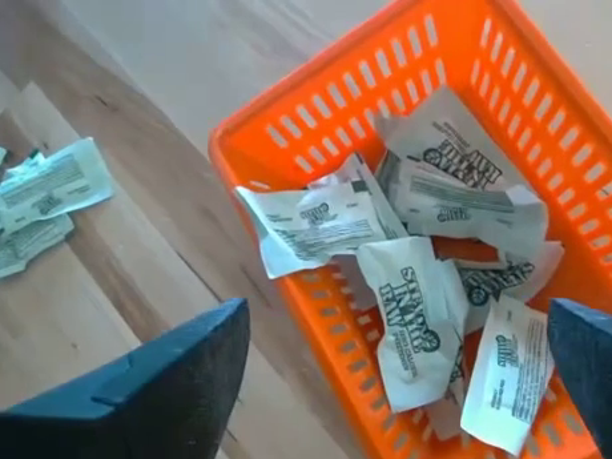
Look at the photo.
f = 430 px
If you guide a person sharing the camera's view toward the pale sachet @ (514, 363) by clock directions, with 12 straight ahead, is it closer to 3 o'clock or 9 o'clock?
3 o'clock.

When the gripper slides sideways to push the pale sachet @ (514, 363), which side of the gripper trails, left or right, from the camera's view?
Left.

